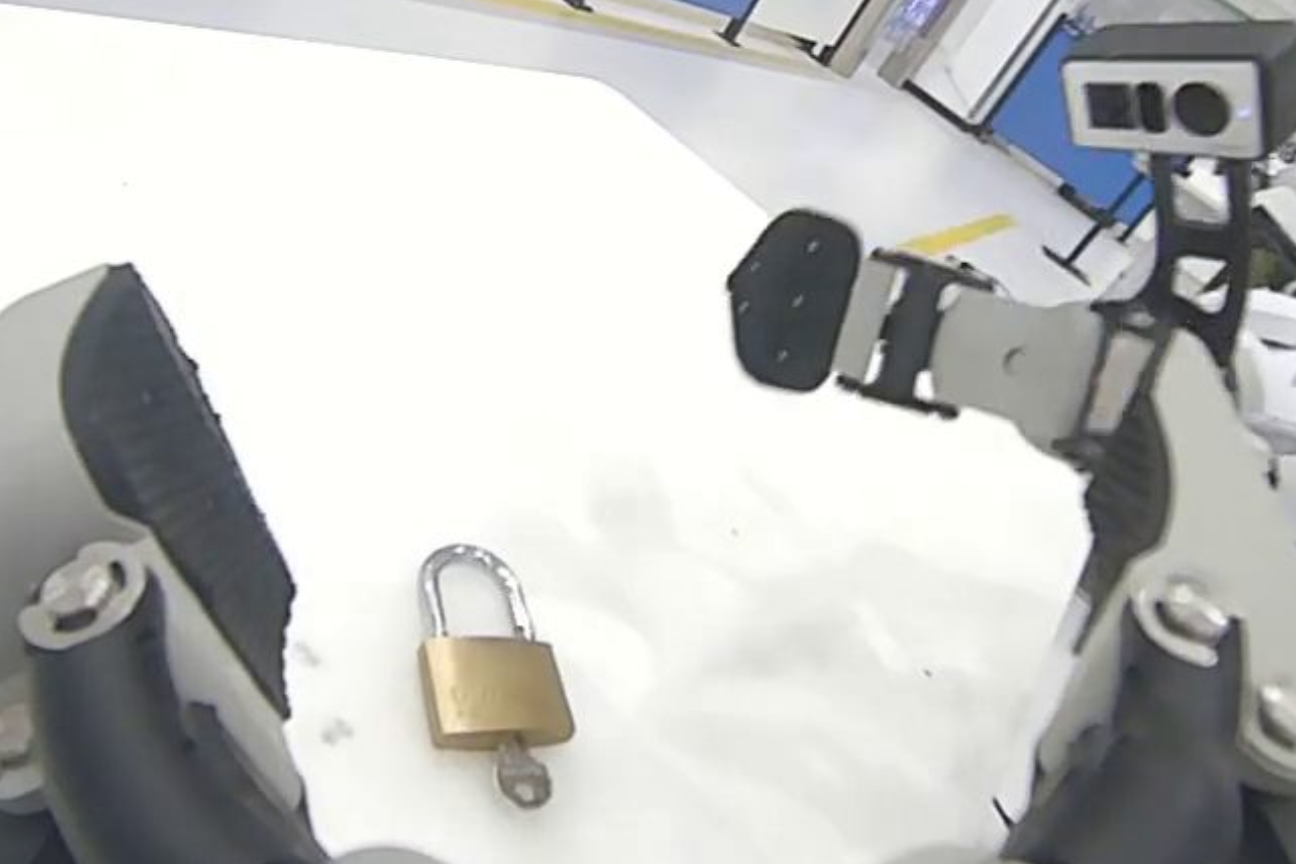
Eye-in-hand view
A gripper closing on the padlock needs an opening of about 4.6 centimetres.
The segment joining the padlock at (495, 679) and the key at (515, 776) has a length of 3.1 centimetres.
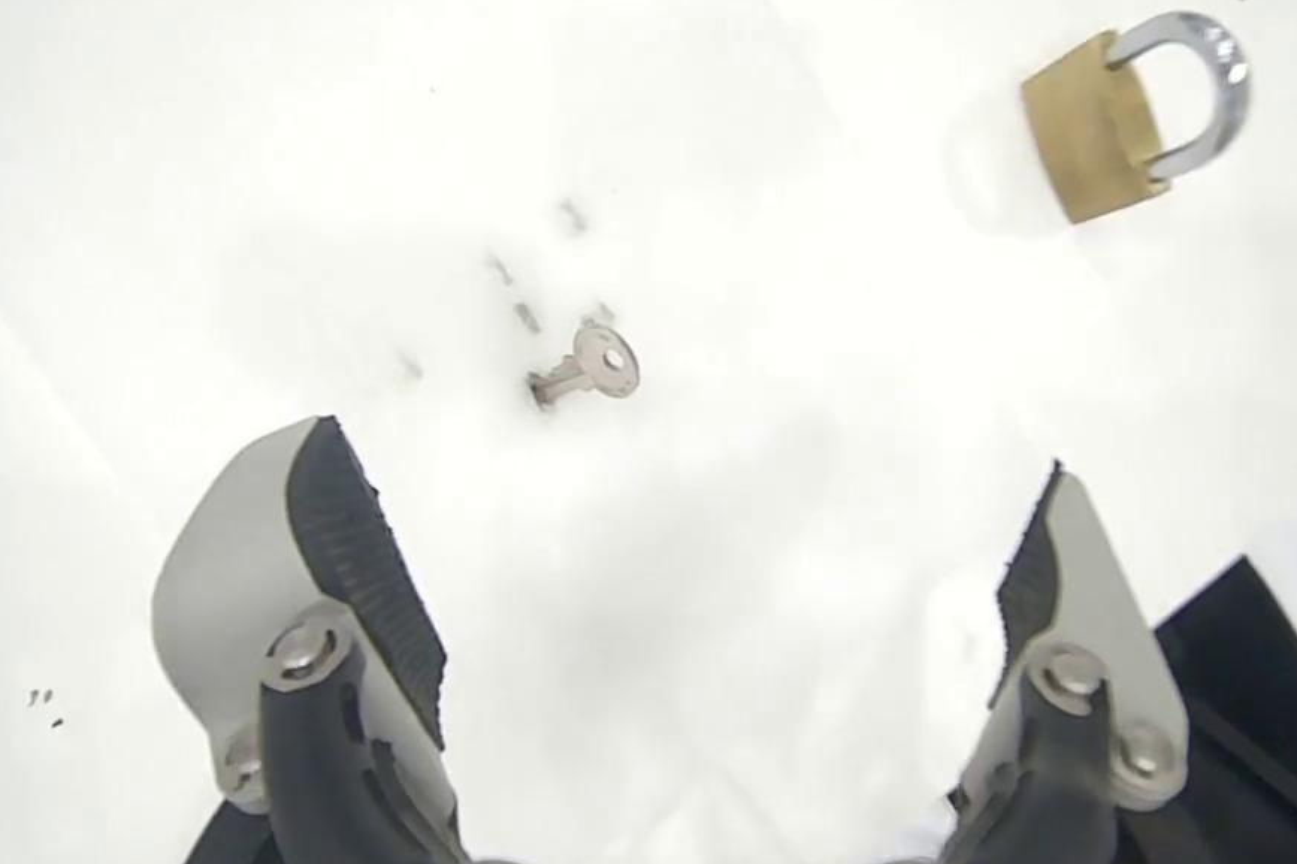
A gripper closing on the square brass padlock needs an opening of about 5.8 centimetres.
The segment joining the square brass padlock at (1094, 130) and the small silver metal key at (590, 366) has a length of 15.0 centimetres.
